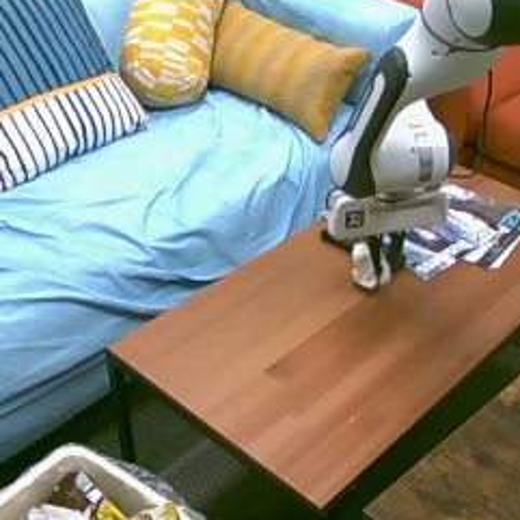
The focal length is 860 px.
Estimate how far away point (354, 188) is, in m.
1.191
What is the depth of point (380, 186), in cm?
118.8
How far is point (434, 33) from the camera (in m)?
1.023
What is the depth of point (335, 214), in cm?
135.2
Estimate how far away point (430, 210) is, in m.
1.391
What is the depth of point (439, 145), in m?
1.203
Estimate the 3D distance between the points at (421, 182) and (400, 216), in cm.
17.3
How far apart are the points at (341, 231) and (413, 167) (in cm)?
21.5
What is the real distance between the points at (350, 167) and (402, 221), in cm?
23.9
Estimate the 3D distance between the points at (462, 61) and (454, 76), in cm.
2.5
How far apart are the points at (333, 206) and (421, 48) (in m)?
0.370
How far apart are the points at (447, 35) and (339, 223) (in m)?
0.422
